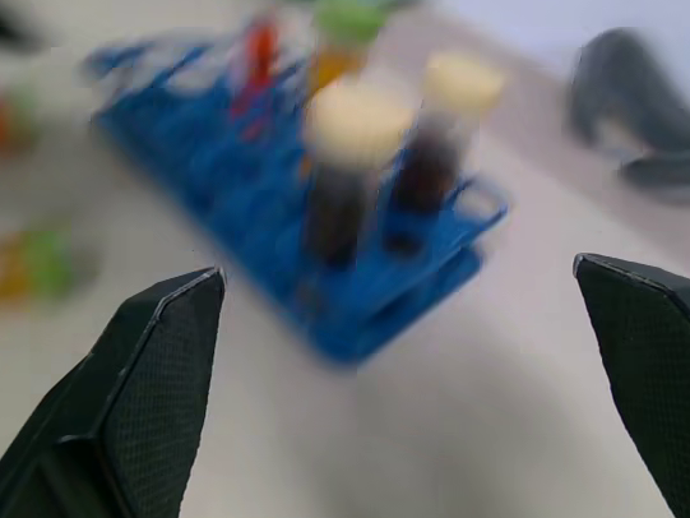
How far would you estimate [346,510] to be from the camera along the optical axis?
0.622 feet

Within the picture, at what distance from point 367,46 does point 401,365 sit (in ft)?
0.507

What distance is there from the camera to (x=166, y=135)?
0.269m

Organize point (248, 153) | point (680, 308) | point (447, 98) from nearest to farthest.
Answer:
1. point (680, 308)
2. point (447, 98)
3. point (248, 153)

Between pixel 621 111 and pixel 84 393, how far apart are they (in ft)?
1.745

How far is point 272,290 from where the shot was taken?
0.806 feet

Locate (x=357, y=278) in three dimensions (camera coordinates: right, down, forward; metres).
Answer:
(0.006, 0.008, 0.219)

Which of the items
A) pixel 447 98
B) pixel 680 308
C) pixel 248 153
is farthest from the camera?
pixel 248 153

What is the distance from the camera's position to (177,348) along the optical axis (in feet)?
0.256

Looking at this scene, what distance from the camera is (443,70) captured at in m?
0.211

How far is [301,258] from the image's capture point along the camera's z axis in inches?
8.86

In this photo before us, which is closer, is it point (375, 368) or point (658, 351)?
point (658, 351)

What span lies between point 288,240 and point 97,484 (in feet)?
0.592

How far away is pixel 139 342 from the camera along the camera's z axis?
67 mm

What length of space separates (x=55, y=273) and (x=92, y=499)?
181mm

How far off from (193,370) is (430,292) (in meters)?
0.194

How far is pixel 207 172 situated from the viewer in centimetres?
25.7

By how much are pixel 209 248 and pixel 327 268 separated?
8.9 cm

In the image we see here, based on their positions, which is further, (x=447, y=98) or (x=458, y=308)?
(x=458, y=308)

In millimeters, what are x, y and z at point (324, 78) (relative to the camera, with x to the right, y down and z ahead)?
(-10, -91, 250)

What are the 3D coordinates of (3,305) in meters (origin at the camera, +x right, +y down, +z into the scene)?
(-0.148, 0.020, 0.217)

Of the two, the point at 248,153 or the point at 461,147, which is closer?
the point at 461,147

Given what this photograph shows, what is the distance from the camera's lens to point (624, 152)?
0.468m
